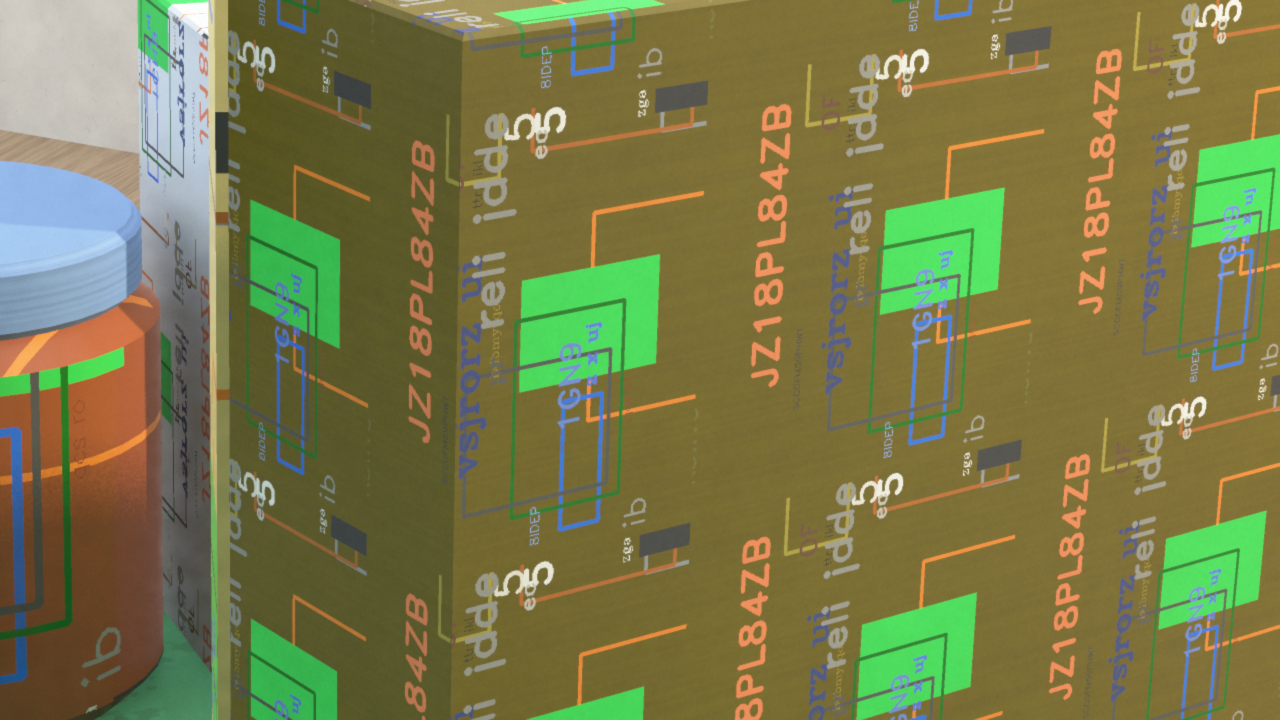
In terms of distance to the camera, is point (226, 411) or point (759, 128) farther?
point (226, 411)

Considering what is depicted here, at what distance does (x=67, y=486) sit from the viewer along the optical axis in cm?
67.0

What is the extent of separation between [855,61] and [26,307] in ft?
0.787

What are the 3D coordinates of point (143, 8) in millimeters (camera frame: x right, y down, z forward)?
(-100, -71, 719)

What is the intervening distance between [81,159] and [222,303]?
377.4 cm

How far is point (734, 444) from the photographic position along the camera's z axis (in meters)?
0.472

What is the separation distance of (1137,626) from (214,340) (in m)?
0.162

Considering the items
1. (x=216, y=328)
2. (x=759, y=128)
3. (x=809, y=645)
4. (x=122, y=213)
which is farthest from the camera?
(x=122, y=213)

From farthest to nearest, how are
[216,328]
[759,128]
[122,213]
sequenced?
1. [122,213]
2. [216,328]
3. [759,128]

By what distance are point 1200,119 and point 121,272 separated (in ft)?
0.802

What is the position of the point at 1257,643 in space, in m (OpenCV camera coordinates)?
(0.096, 0.044, 0.551)

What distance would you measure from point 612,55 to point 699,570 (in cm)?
7.4

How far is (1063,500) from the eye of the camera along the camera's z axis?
20.26 inches

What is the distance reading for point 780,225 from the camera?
466 mm

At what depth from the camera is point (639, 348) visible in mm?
457

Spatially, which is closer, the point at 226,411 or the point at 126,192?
the point at 226,411

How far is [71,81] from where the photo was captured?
434.6cm

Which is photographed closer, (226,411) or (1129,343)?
(1129,343)

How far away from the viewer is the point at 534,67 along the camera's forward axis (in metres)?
0.434

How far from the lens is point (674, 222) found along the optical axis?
0.454 metres

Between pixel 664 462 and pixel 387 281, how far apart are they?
4.5 cm

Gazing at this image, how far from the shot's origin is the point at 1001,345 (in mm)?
498

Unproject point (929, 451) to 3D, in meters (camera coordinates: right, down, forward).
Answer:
(0.040, 0.013, 0.495)
